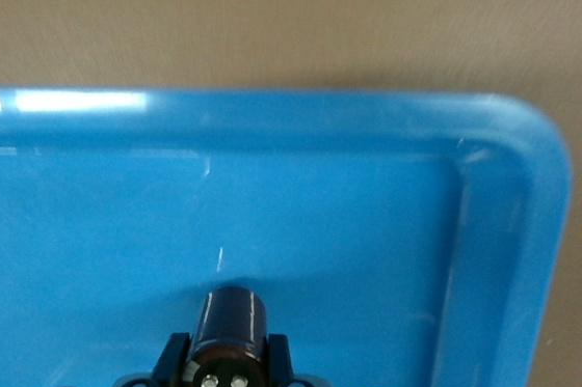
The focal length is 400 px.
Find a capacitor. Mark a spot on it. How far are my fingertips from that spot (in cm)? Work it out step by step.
Where the fingertips would meet: pixel (227, 372), depth ~ 16.4 cm
Capacitor: pixel (229, 331), depth ~ 14.1 cm
Forward = object depth - fingertip depth = 14.1 - 16.4 = -2.3 cm
Right of the fingertips ~ 0.2 cm
Down from the fingertips ~ -2.3 cm
Straight-line distance = sqrt(forward**2 + right**2 + down**2) = sqrt((-2.3)**2 + 0.2**2 + (-2.3)**2) = 3.3 cm
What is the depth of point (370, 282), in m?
0.184
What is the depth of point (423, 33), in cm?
15.7
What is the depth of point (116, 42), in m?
0.157
